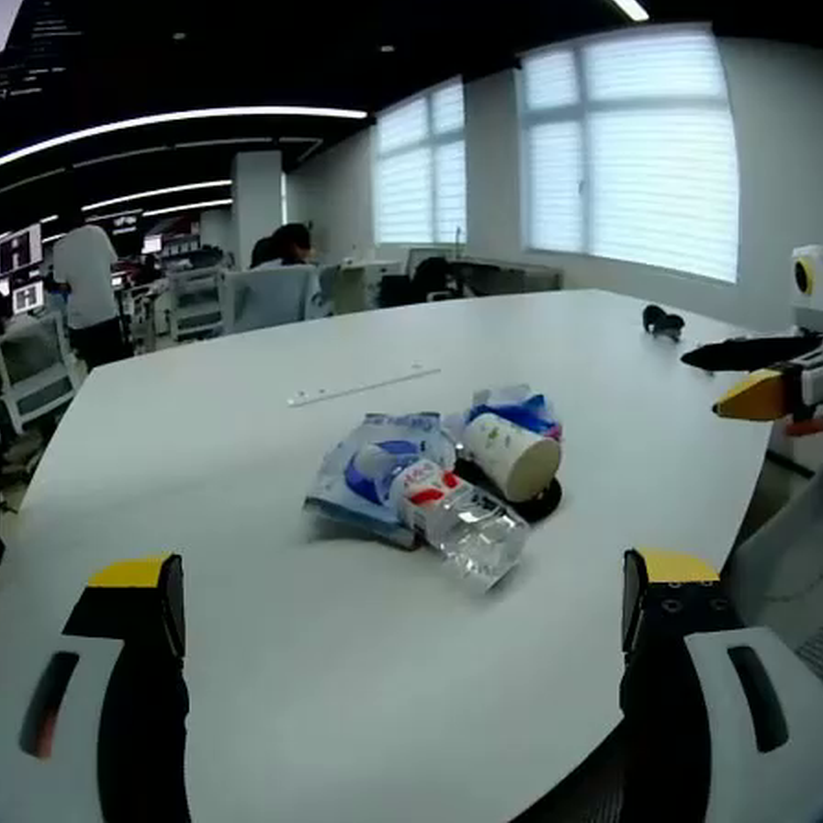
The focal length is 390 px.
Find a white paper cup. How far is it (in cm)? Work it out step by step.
Position in the image: (522, 460)
Opposite edges: (496, 485), (520, 427)
Apparent span = sqrt((520 - 496)**2 + (485 - 427)**2) = 63 px
Actual span ~ 5.7 cm
Distance = focal length * actual span / apparent span = 390 * 5.7 / 63 = 35.3 cm
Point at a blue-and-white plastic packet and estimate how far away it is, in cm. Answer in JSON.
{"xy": [359, 469], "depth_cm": 38.7}
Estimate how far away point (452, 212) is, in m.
3.487
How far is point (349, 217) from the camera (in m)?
5.018
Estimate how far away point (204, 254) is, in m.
5.159
